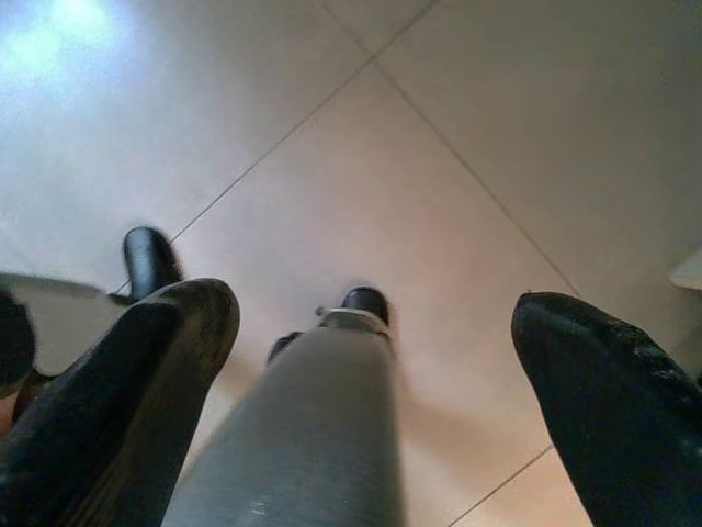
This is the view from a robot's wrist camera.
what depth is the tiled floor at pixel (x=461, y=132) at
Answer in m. 0.587 metres
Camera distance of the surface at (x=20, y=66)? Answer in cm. 60.1 centimetres
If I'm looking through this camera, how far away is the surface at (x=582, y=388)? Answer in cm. 7.5 centimetres
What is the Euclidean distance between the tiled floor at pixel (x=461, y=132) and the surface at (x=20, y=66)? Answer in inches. 23.6 inches
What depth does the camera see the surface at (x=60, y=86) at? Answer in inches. 24.2 inches
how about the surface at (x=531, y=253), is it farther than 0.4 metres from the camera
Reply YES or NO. YES
